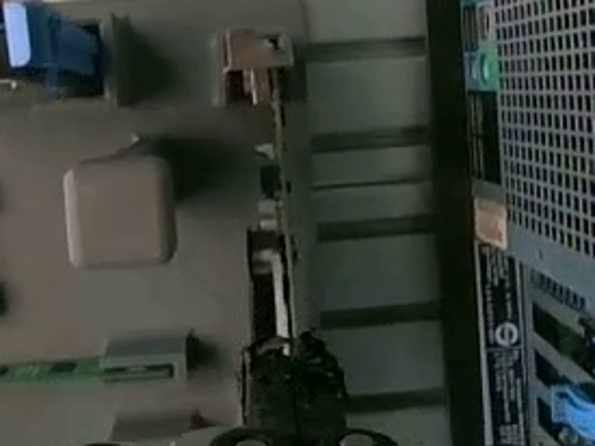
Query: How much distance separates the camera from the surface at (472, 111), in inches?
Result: 14.1 in
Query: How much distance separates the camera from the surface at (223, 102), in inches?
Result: 13.6 in
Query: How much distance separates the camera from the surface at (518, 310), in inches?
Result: 15.0 in
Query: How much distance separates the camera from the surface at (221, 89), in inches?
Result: 13.3 in
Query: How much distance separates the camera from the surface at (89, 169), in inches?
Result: 9.1 in
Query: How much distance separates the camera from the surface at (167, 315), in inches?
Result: 15.0 in
